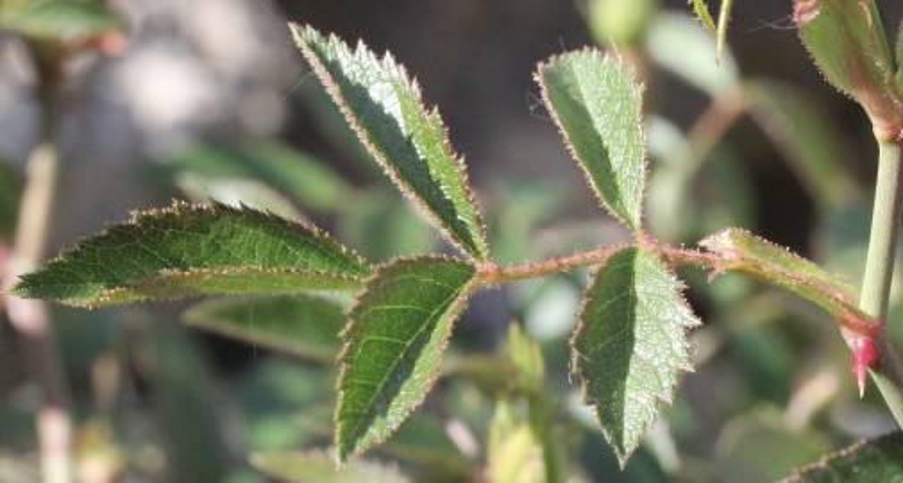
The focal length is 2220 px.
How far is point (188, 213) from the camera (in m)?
0.14
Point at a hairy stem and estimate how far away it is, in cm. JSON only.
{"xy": [587, 262], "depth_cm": 14.7}
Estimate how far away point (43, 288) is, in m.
0.14
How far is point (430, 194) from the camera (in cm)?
15.0
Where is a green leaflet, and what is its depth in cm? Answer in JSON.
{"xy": [194, 260], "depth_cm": 14.4}
